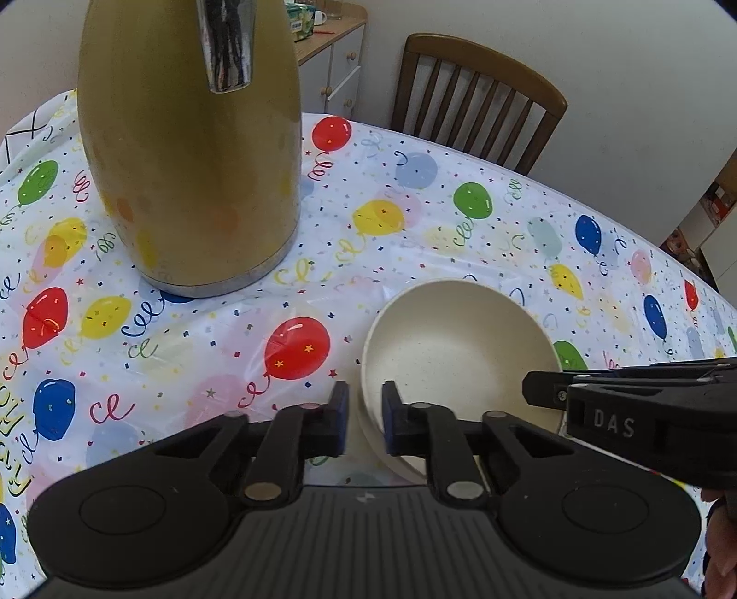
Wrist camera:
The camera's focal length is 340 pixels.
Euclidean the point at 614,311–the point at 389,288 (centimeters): 23.1
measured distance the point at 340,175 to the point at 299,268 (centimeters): 11.4
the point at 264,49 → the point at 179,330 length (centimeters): 16.7
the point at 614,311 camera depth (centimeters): 27.3
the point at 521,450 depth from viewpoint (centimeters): 7.0
